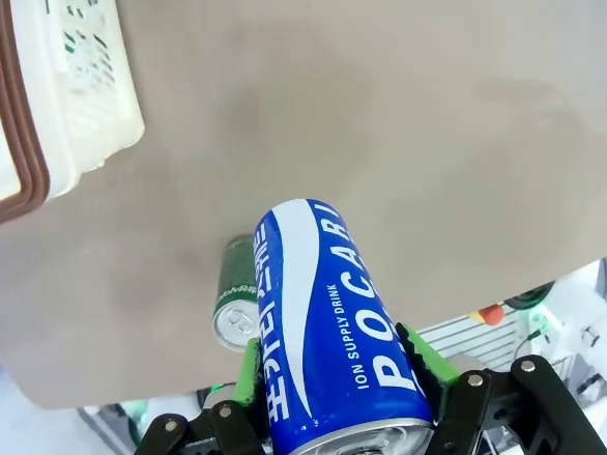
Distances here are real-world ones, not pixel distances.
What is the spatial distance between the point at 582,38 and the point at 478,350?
614 mm

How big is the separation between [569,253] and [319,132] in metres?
0.423

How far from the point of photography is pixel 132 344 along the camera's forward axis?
0.439 metres

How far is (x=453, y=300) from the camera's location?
0.470m

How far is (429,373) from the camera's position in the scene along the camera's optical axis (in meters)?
0.104

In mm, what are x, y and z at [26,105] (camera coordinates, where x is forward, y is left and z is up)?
(145, 139, 62)

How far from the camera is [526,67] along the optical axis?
0.360m

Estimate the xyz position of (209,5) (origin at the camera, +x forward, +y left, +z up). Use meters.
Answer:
(0.307, 0.089, 0.211)

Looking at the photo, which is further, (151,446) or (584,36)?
(584,36)

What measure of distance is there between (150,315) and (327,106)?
0.317 metres

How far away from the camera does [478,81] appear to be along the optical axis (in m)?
0.362

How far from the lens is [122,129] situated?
29.4 centimetres

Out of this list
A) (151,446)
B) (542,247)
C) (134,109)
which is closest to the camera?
(151,446)

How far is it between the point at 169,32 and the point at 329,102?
0.173m

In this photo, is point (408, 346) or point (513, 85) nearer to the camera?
point (408, 346)

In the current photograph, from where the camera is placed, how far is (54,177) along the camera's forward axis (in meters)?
0.166

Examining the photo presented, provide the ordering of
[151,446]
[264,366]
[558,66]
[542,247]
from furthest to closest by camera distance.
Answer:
[542,247], [558,66], [264,366], [151,446]

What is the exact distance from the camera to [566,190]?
0.429 metres

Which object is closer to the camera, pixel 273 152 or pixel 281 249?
pixel 281 249

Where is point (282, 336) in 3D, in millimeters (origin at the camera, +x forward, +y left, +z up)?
(115, 7, -34)

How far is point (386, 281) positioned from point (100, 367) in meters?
0.407

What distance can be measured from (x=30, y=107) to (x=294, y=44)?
252 millimetres

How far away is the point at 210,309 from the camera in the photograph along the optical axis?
0.431 metres
